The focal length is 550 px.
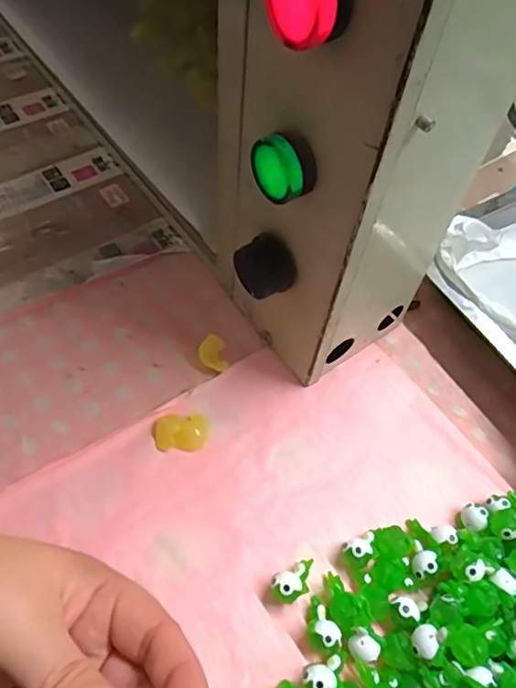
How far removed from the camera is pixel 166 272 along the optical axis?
0.387 meters

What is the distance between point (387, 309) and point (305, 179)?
4.95 inches

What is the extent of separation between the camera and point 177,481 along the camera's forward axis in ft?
0.995

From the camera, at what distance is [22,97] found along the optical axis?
0.508 metres

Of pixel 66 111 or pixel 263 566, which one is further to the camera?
pixel 66 111

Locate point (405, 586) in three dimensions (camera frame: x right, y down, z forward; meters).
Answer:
(0.074, 0.122, 0.275)

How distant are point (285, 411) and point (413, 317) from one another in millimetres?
118

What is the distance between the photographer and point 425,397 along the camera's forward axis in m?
0.341

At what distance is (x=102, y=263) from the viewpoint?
388 millimetres

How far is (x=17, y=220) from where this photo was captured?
1.355 ft

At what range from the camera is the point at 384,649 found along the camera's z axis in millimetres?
257

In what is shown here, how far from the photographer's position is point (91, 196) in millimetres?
431

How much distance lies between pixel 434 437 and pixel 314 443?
0.073m

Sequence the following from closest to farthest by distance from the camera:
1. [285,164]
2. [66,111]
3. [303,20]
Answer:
1. [303,20]
2. [285,164]
3. [66,111]

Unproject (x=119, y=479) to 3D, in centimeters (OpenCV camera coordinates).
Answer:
(-7.6, 7.5, 30.1)

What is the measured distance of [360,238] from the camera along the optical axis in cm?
23.1

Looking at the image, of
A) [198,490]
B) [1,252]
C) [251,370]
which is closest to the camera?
[198,490]

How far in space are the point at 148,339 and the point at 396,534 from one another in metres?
0.188

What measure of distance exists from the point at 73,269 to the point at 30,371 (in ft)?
0.285

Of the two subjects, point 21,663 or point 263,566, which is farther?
point 263,566

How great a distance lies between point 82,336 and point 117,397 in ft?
0.174

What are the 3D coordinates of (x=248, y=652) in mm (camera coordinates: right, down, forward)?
(-5, 148, 261)

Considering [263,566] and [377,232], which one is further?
[263,566]
